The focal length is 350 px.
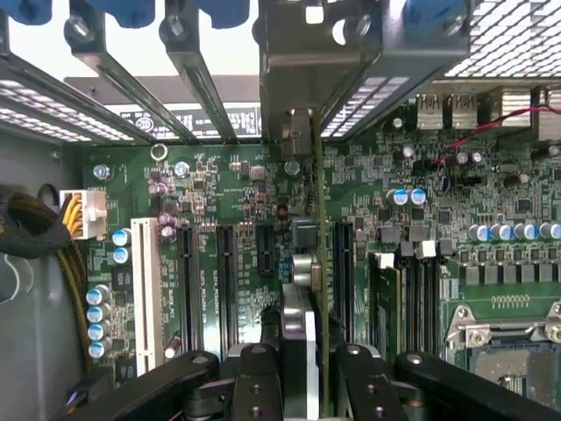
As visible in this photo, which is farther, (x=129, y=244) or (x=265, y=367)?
(x=129, y=244)

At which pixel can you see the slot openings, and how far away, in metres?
(227,281), 0.183 metres

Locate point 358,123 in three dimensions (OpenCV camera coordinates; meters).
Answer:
(0.033, -0.038, 0.145)

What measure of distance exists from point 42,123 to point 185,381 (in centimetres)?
11.2

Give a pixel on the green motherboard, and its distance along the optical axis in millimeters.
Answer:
[237,189], 183 millimeters

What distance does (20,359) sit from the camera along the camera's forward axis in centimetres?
14.2

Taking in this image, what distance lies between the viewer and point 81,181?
0.616 feet

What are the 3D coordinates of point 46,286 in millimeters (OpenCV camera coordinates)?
(-109, 34, 160)

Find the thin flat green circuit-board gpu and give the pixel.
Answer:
(322,290)

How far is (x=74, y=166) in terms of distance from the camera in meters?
0.18

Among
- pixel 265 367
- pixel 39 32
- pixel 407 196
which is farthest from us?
pixel 407 196

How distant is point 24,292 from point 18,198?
0.04m

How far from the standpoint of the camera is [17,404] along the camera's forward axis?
140 millimetres

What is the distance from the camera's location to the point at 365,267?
18.7 centimetres

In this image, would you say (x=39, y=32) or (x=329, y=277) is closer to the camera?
(x=39, y=32)

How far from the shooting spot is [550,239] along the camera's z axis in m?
0.19

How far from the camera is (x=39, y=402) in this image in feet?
0.50

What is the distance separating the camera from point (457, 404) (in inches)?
3.28

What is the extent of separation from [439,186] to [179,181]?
14.0 centimetres

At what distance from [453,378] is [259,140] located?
134mm
